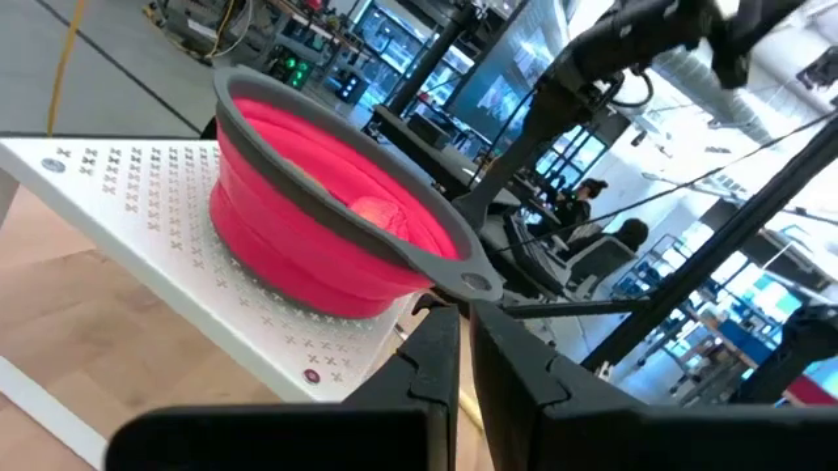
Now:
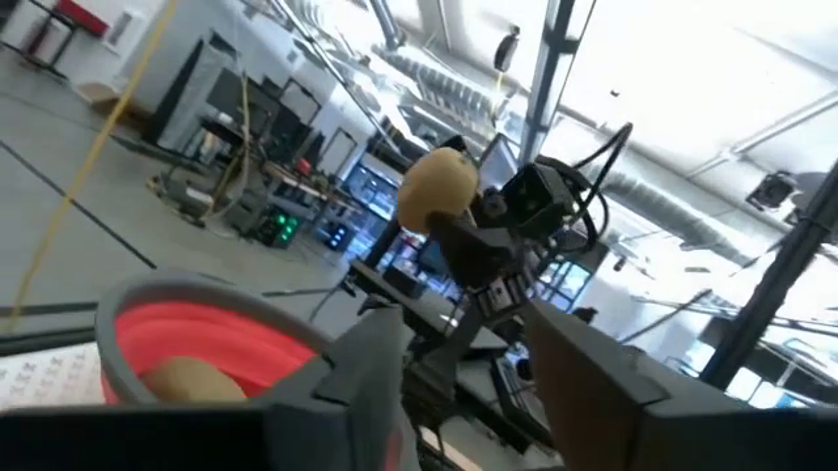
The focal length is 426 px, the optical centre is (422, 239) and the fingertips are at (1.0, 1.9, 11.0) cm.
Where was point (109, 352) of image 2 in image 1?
[244, 126]
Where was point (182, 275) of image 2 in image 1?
[264, 77]
